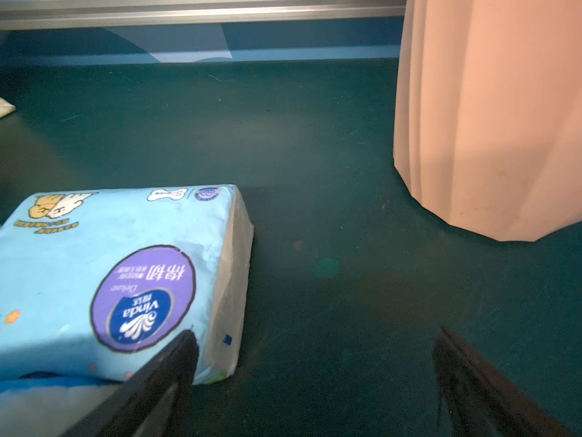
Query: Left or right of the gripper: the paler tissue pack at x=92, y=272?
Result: Confirmed: left.
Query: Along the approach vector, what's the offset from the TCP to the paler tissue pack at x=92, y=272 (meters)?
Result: 0.035 meters more.
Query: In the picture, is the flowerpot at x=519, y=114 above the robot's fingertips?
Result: Yes.
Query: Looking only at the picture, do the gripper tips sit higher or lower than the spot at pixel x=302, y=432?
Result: In the picture, the gripper tips appear higher than the spot at pixel x=302, y=432.
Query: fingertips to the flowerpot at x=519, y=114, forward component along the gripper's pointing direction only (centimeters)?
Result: Roughly 5.6 centimeters.
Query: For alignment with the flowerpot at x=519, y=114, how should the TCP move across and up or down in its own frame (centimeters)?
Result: You'd move 9.5 centimeters right and 7.5 centimeters up.
